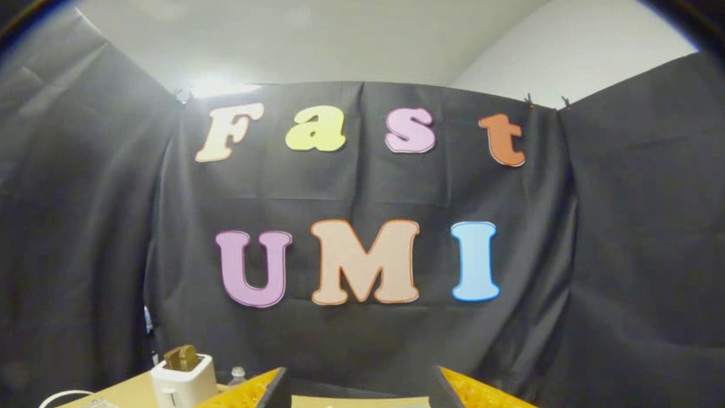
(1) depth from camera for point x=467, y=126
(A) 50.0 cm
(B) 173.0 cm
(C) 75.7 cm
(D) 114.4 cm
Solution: D
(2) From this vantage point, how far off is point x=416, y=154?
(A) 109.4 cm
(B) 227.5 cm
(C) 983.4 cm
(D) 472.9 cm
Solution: A
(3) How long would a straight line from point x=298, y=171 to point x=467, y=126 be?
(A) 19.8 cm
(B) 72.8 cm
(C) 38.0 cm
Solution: B
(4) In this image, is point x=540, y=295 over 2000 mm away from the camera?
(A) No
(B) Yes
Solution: A
